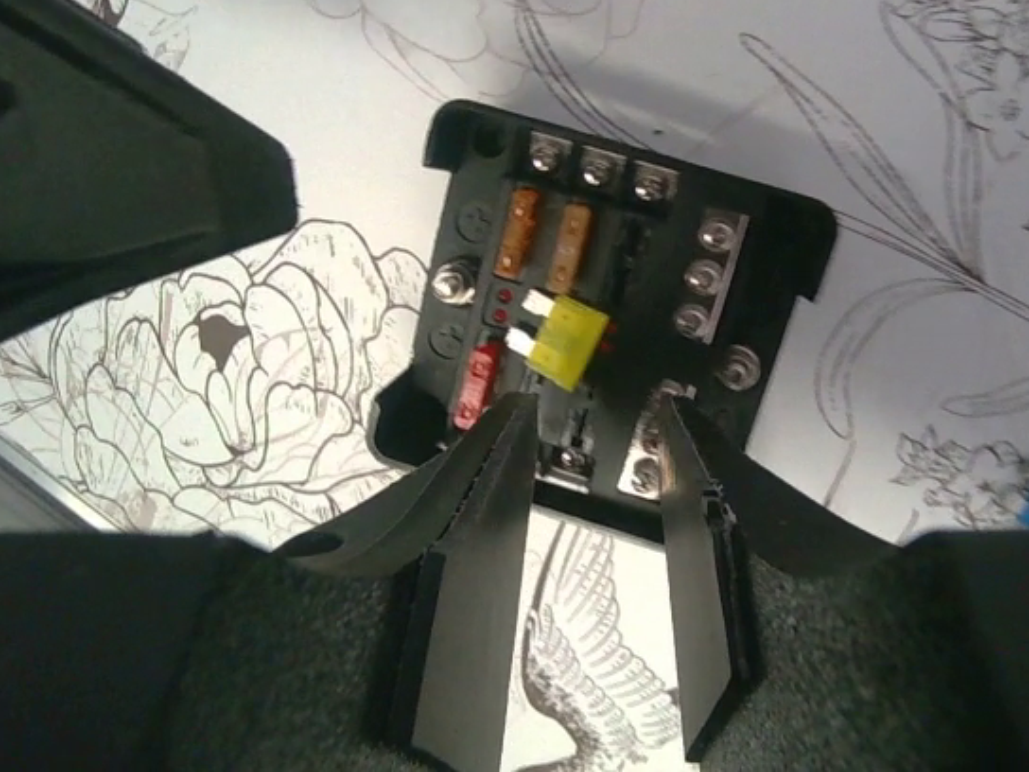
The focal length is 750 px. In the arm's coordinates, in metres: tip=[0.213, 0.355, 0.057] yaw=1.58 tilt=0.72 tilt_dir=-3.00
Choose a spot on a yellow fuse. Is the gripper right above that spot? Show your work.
Yellow fuse: pixel (570, 335)
Going straight down, the gripper lands at: (594, 383)
Gap right in the picture ~ -0.004 m
Gap up in the picture ~ 0.012 m
Picture right, in the arm's axes = (cos(yaw), sin(yaw)) = (cos(1.58), sin(1.58)) = (-0.009, 1.000)
Picture up, in the arm's axes = (-sin(yaw), cos(yaw)) = (-1.000, -0.009)
Move = gap right * picture right + gap up * picture up = -0.004 * (-0.009, 1.000) + 0.012 * (-1.000, -0.009) = (-0.012, -0.004) m
New position = tip + move = (0.213, 0.355) + (-0.012, -0.004) = (0.201, 0.351) m
Distance to move = sqrt((-0.012)**2 + (-0.004)**2) = 0.013 m
Lined up (within 0.02 m)? 0.013 < 0.02, so yes
